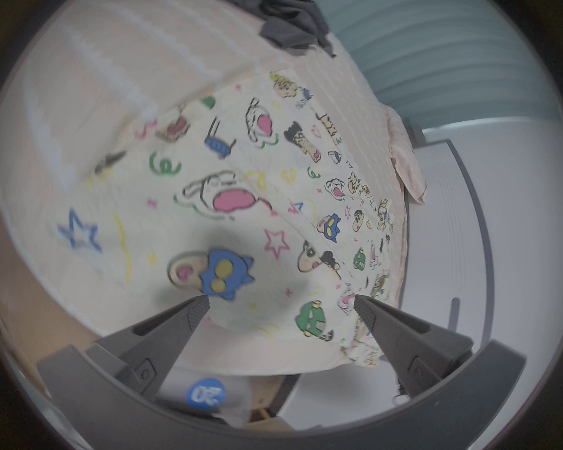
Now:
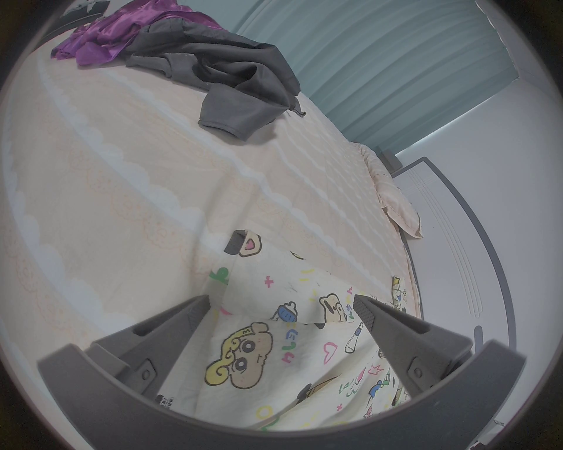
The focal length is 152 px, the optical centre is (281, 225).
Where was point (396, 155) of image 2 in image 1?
[423, 130]
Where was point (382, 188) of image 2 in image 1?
[395, 143]
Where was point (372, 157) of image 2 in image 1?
[396, 119]
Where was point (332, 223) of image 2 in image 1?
[334, 115]
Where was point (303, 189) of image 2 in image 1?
[317, 87]
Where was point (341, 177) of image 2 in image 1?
[354, 105]
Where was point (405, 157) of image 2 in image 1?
[431, 135]
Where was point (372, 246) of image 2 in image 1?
[368, 161]
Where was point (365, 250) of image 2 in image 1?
[360, 154]
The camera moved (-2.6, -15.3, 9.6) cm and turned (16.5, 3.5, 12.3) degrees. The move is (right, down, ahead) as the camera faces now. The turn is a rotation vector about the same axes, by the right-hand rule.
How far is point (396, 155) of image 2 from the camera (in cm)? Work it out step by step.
In image 1: (423, 130)
Lens distortion: too large to triangulate
Depth ~ 115.8 cm
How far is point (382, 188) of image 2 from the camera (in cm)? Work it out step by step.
In image 1: (395, 143)
Lens distortion: too large to triangulate
Depth ~ 60.3 cm
